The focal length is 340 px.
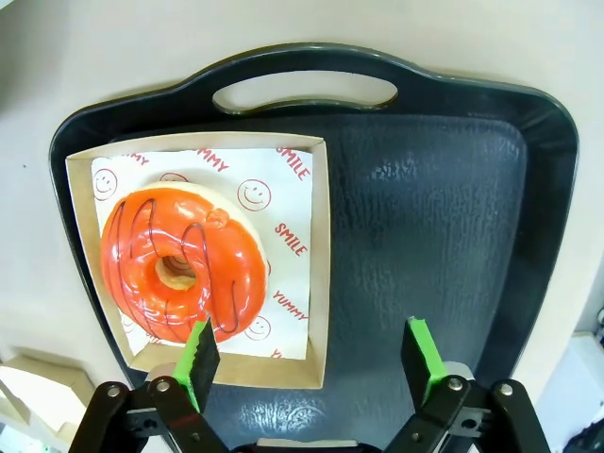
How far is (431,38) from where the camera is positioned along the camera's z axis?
14.4 cm

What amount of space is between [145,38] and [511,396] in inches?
8.76

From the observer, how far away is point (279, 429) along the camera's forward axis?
0.895 ft

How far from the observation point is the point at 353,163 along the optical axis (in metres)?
0.17

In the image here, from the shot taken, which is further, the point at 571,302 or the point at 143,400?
the point at 571,302

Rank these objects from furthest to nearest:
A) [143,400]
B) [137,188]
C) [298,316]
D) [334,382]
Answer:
[334,382], [298,316], [137,188], [143,400]

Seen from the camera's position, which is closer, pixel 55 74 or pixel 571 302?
pixel 55 74

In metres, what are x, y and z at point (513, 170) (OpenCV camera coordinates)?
(0.120, -0.036, 0.167)

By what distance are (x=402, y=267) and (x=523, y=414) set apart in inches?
5.04

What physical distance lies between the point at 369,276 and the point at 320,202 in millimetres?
60

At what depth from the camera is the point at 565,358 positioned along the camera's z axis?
130.5cm

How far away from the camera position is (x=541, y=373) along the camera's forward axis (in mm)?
244

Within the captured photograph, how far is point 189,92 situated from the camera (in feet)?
0.45

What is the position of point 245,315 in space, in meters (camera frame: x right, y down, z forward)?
(-0.029, 0.042, 0.173)

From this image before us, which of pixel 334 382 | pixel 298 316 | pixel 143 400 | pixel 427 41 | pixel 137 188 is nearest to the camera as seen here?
pixel 143 400

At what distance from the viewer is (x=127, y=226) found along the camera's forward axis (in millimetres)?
151

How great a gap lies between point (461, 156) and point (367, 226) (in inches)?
2.53

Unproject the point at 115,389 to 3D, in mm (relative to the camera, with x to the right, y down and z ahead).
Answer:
(-56, 47, 85)

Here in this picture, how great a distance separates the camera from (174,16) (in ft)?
0.47

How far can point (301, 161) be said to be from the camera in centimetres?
16.3

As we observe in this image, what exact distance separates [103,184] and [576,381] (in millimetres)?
1935

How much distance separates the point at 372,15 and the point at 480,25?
0.06m
